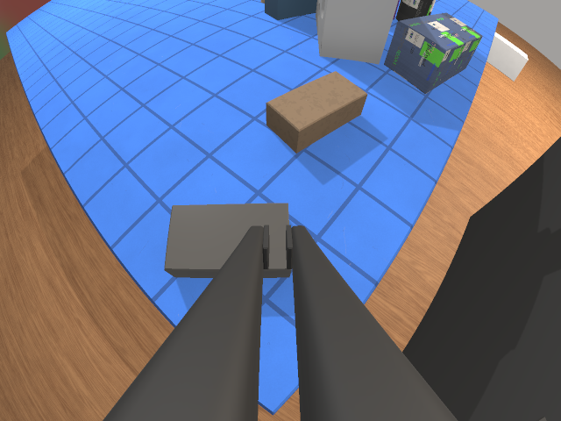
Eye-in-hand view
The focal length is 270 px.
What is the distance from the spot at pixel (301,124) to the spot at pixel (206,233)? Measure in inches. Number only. 3
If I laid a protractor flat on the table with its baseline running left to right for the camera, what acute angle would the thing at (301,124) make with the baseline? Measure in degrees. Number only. 39
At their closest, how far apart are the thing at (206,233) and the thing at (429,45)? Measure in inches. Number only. 7
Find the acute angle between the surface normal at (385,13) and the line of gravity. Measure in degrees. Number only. 90
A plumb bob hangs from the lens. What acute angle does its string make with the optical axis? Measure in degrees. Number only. 26
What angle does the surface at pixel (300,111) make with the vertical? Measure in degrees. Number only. 90
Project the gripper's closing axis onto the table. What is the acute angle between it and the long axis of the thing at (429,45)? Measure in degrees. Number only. 38
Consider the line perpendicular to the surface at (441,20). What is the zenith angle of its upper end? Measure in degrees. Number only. 0
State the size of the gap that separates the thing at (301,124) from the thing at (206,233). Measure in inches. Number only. 2
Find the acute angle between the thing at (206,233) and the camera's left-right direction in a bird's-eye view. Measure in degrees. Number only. 2
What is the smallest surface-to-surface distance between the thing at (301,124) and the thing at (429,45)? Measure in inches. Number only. 3
